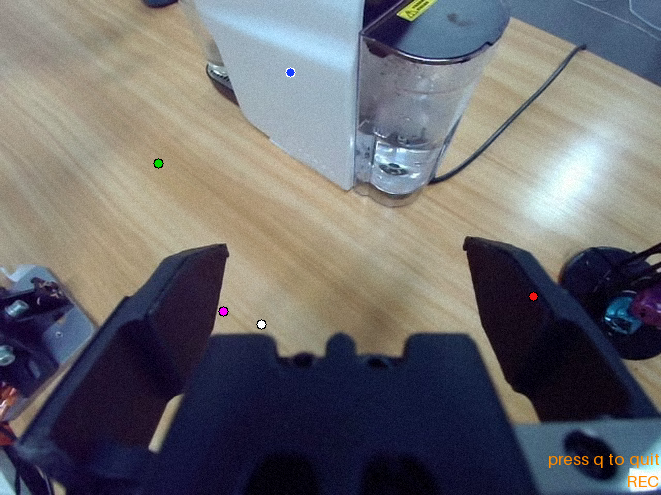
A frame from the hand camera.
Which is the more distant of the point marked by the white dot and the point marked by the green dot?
The point marked by the green dot, it's more distant.

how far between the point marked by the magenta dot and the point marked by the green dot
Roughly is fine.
Best guess: 210 millimetres.

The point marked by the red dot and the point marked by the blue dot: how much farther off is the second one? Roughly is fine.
About 178 millimetres further away.

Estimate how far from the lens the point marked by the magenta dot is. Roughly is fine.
Depth: 293 millimetres.

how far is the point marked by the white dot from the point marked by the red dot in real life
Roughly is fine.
Just about 248 millimetres.

